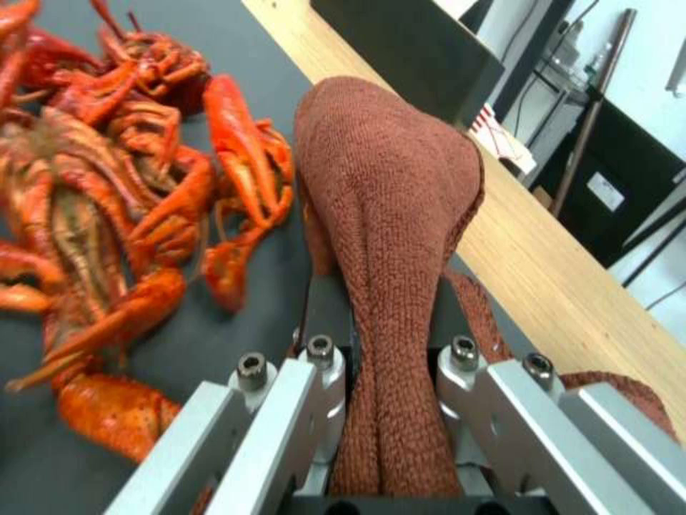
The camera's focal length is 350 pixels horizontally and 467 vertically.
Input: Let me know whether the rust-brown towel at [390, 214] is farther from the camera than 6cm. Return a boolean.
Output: true
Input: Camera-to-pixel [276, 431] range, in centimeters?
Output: 6cm
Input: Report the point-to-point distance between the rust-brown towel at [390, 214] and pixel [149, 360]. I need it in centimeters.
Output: 8cm
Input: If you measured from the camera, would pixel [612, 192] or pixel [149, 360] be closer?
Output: pixel [149, 360]
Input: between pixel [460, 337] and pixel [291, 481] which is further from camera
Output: pixel [460, 337]
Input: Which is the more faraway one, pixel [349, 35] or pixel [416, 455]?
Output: pixel [349, 35]
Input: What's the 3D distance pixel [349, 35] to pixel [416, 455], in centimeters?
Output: 44cm
